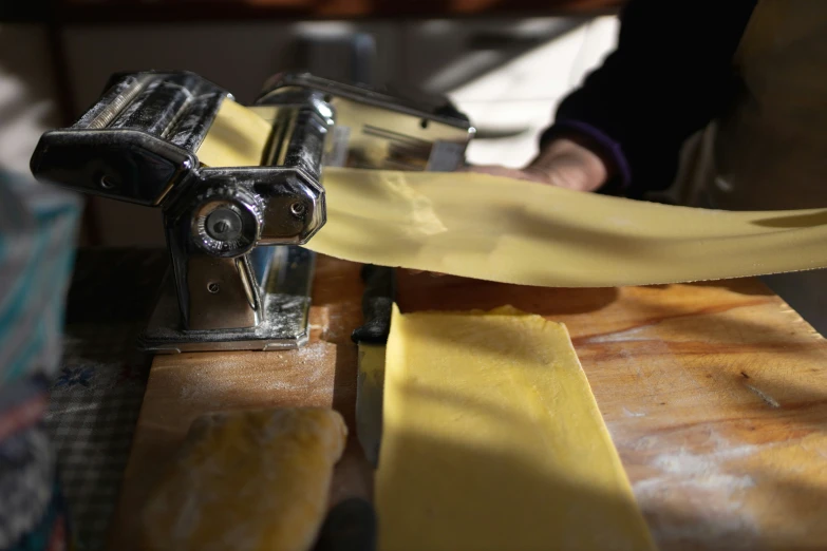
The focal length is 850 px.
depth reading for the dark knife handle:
55 cm
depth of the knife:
51 cm
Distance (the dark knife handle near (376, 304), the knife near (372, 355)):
5 cm
